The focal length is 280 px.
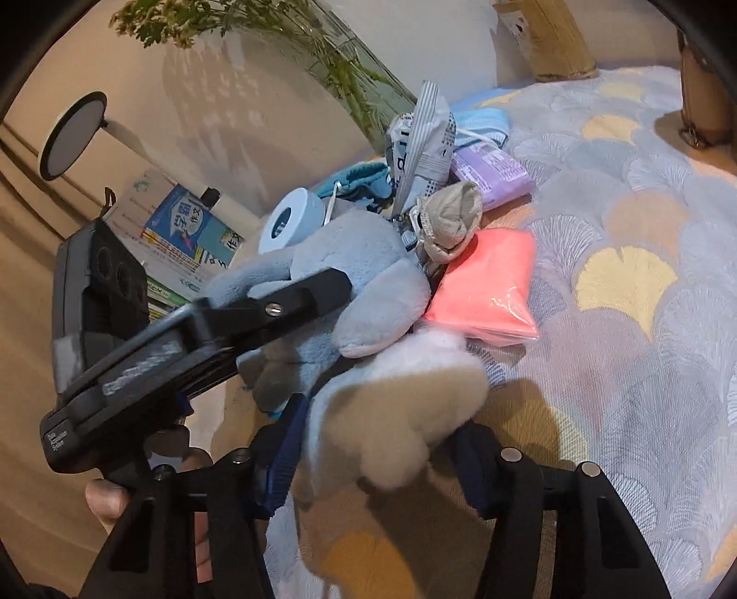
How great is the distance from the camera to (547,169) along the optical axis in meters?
0.143

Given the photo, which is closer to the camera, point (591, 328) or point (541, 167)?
point (591, 328)

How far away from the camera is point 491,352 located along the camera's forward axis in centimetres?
12.1

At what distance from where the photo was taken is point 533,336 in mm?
98

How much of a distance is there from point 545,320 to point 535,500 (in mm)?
82

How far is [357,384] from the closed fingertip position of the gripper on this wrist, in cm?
2.3

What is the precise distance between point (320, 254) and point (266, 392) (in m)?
0.078

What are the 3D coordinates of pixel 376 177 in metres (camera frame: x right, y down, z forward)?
(0.004, -0.137, 0.237)

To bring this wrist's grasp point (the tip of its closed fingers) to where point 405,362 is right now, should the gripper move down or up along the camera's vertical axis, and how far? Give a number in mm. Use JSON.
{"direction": "up", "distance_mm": 23}

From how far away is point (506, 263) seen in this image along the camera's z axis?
0.109 metres

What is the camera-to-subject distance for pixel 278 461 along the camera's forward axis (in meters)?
0.079

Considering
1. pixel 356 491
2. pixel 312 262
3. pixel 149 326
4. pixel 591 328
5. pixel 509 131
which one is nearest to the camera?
pixel 149 326

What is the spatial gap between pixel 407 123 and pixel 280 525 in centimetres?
28.0

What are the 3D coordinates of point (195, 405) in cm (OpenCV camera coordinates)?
(-23.5, 10.7, 31.9)

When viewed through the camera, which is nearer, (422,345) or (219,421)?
(422,345)

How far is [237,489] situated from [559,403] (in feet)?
0.380

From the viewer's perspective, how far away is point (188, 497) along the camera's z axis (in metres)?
0.060

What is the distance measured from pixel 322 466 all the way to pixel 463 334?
3.26 inches

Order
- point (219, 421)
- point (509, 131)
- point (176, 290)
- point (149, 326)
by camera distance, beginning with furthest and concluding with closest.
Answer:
point (176, 290) → point (219, 421) → point (509, 131) → point (149, 326)

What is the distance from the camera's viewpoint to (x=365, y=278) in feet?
0.430

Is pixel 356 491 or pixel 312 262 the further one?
pixel 312 262

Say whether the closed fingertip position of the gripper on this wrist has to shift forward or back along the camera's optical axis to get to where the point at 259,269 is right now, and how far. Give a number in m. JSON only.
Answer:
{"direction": "forward", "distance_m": 0.026}

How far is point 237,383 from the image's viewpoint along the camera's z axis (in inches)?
10.36

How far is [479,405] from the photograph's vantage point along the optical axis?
0.097 meters

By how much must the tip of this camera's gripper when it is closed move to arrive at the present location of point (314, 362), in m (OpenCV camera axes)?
(-0.028, -0.020, 0.002)

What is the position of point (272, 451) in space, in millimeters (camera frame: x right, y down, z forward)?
(-32, 41, 82)

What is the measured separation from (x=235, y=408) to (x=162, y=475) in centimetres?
19.4
